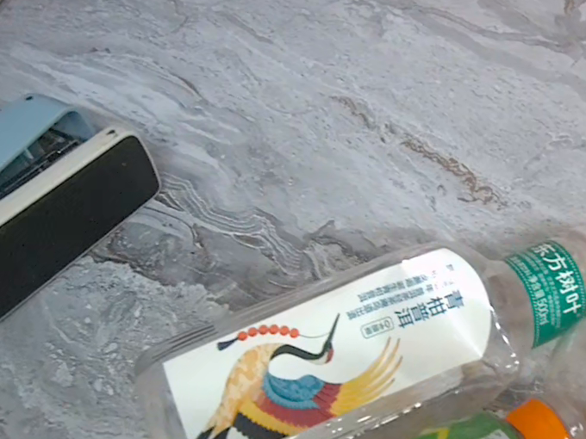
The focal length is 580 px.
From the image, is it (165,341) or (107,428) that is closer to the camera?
(107,428)

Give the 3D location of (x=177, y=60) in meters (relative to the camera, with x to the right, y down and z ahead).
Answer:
(-0.063, -0.086, 0.401)

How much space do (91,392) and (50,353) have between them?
28 millimetres

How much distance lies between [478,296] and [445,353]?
2.4 cm

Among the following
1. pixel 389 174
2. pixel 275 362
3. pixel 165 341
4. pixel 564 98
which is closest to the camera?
pixel 275 362

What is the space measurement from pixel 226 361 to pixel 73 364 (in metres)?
0.112

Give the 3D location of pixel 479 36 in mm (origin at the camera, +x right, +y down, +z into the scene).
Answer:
(128, -115, 393)

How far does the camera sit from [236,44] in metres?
0.406

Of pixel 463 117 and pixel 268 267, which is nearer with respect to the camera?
pixel 268 267

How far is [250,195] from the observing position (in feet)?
1.088

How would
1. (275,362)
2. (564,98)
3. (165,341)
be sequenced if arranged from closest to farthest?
(275,362)
(165,341)
(564,98)

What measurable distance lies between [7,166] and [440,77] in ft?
0.768

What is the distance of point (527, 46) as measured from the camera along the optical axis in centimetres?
38.4

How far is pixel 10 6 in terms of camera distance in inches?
17.44

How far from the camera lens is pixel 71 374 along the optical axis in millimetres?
283

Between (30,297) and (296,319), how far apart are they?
15.5 cm

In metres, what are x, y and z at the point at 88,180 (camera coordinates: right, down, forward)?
(-0.087, -0.013, 0.304)

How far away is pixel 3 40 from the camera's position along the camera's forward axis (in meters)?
0.423

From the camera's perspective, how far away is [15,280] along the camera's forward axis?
0.975 feet

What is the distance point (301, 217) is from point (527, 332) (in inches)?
5.51

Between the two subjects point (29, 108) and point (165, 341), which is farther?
point (29, 108)

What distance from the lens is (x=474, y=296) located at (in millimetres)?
214

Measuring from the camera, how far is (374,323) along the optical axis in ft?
0.682
